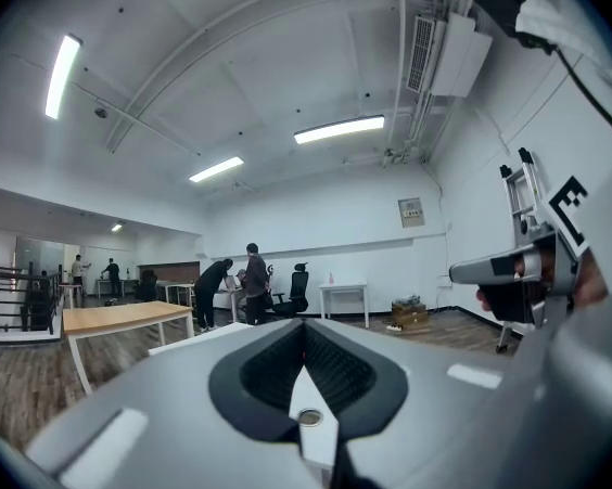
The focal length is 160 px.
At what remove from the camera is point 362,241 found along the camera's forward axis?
9.227ft

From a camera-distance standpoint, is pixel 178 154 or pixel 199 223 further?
pixel 199 223

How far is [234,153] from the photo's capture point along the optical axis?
2.54 meters

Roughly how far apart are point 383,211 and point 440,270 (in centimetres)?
147.8

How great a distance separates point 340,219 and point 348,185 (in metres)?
0.67

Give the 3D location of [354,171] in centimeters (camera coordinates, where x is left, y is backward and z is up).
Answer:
(-93.2, -292.3, 139.3)

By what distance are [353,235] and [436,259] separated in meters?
1.59

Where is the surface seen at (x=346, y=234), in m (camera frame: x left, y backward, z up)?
(-0.730, -2.892, 0.175)

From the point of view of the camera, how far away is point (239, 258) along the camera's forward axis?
3.43 m

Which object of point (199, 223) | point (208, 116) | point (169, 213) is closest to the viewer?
point (208, 116)

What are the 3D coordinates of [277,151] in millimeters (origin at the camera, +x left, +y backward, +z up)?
(500, -2621, 1648)

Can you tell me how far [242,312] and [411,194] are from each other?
3.79 meters

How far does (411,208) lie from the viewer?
2.63m

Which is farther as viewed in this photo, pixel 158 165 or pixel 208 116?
pixel 158 165

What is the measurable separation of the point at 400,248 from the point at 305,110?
105.79 inches

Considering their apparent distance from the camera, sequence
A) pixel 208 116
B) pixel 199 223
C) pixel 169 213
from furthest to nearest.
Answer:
pixel 199 223, pixel 169 213, pixel 208 116

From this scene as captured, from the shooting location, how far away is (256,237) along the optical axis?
3.32 meters

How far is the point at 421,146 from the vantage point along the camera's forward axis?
2.29 metres

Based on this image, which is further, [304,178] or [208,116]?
[304,178]

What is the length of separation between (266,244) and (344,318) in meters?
2.06

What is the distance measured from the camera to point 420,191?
2.60m

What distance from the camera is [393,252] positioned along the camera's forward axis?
271.5 centimetres

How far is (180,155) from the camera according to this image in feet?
7.49
